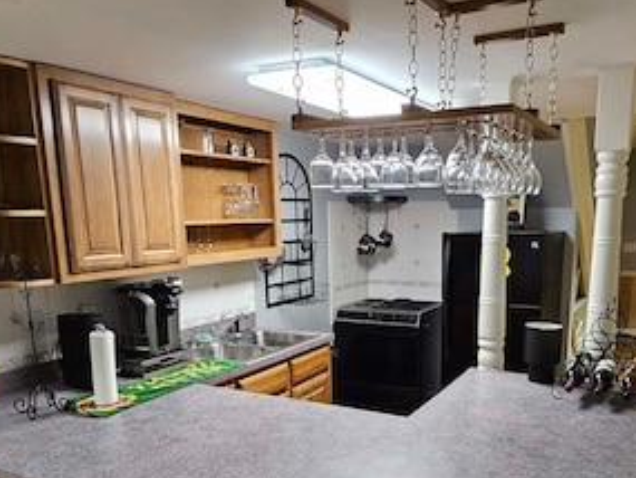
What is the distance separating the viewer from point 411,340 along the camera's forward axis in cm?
452

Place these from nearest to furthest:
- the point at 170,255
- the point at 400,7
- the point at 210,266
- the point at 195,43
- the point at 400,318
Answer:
the point at 400,7 < the point at 195,43 < the point at 170,255 < the point at 210,266 < the point at 400,318

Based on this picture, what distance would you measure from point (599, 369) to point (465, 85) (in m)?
1.39

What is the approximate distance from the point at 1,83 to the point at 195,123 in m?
1.04

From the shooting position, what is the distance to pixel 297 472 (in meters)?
1.53

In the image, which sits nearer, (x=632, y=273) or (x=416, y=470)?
(x=416, y=470)

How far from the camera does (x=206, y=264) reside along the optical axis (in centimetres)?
340

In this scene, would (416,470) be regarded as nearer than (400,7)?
Yes

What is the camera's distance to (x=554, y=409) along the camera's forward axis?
6.57 feet

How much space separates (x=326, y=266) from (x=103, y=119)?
8.36ft

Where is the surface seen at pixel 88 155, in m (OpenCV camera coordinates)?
(-0.91, -0.30, 2.56)

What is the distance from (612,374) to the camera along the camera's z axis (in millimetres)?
2120

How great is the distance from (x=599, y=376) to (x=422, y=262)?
3.45m

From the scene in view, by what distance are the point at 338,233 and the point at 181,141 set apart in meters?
2.12

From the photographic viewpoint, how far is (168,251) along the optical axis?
9.55 ft

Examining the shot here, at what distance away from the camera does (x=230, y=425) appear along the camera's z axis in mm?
1943

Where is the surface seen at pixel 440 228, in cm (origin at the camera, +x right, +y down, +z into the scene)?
(115, -5, 551)

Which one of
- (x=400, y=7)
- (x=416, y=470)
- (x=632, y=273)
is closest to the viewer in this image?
(x=416, y=470)

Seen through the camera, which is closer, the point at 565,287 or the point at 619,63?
the point at 619,63

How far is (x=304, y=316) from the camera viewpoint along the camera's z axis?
4638 mm

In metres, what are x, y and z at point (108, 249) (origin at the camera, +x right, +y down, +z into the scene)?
(-0.87, 0.07, 2.60)

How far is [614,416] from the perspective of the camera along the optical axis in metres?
1.91

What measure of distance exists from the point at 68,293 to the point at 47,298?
0.37ft
